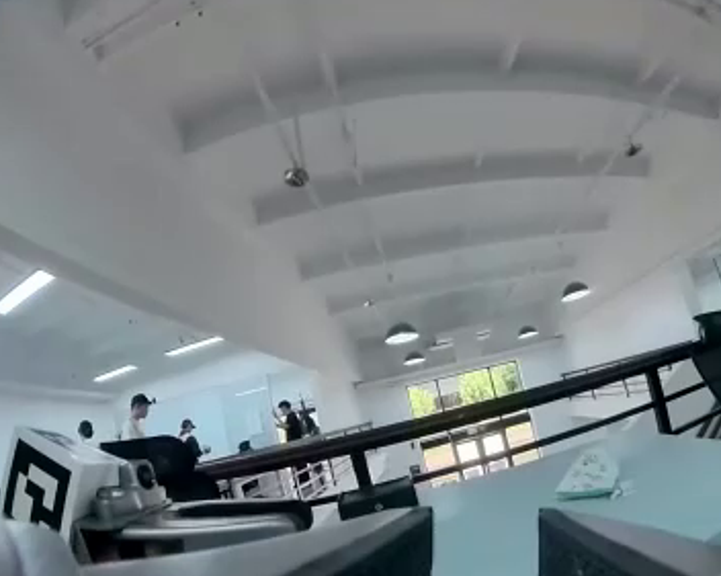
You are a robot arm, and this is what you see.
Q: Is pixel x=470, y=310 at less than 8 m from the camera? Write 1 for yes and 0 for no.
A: 1
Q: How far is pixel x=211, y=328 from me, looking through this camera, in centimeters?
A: 354.5 cm
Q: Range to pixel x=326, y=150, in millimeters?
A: 3628 mm
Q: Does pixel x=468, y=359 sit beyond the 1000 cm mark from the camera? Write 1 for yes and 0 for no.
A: 0
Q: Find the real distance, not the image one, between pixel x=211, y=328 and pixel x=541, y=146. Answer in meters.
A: 4.527 m
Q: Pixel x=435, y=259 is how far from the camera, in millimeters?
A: 5617 mm
